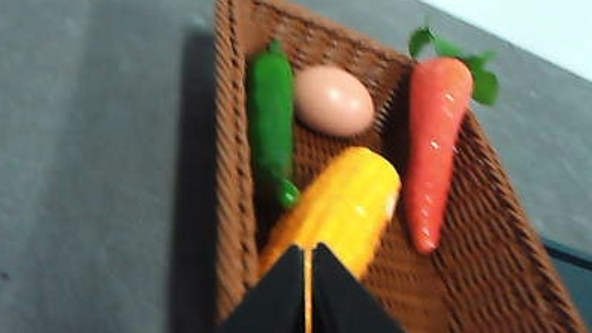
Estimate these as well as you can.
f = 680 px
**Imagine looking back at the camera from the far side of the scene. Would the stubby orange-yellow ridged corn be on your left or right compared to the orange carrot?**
Right.

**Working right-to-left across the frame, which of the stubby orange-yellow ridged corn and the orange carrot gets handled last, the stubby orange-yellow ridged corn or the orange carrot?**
The stubby orange-yellow ridged corn.

